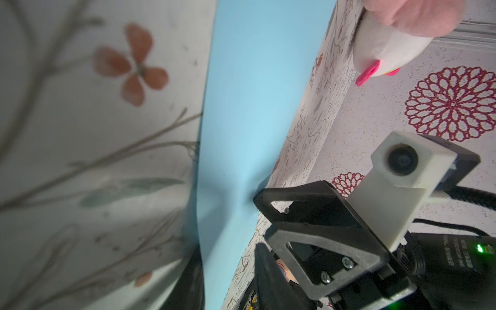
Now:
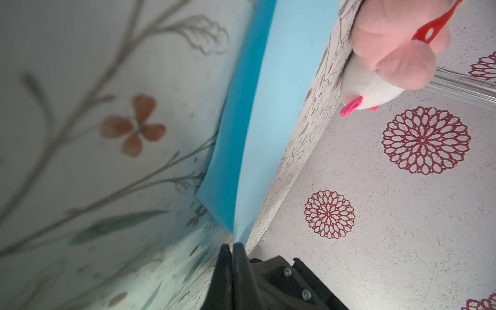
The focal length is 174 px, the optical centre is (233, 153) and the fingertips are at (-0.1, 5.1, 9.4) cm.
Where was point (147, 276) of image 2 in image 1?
[170, 256]
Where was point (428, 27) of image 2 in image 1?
out of view
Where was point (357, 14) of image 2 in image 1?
out of view
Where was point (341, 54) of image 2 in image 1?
[351, 15]
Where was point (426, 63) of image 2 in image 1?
[453, 1]
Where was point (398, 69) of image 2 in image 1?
[420, 14]
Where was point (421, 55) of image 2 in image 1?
out of view
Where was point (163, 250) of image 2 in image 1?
[184, 228]
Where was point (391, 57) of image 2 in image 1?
[411, 3]
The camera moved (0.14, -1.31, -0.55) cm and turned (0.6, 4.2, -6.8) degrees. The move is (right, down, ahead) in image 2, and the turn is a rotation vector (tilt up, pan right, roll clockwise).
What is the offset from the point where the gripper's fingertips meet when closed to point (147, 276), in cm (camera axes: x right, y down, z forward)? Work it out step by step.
Same point in image 1: (170, 256)
Lens distortion: small
With the camera's turn undone = (170, 256) rotated by (-0.6, -4.2, 6.8) degrees = (142, 253)
Parallax in y = 253 - 276 = -23 px
Pixels from centre = 253 - 153 = 100 px
Depth = (focal length * move down - pixels from centre * move ahead) / parallax = (174 * (-1.31) - 100 * (-0.55)) / (-23) = (-227.94 - (-55)) / (-23) = -172.94 / (-23) = 7.5 cm
Right of the camera ~ -3.7 cm
Down from the camera ~ 5.0 cm
Offset = (right, down, depth) - fingertips = (-3.7, 5.0, 7.5) - (-0.1, 5.1, 9.4) = (-3.6, -0.1, -1.9) cm
Is that point where the fingertips would close? maybe
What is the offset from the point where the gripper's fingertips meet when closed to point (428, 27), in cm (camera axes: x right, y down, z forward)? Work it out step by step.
Same point in image 1: out of view, so can't triangulate
Depth ~ 14.3 cm
Right of the camera ~ 16.1 cm
Down from the camera ~ -9.7 cm
Offset = (right, down, depth) - fingertips = (16.1, -9.7, 14.3) - (-0.1, 5.1, 9.4) = (16.2, -14.8, 4.9) cm
Is that point where the fingertips would close? no
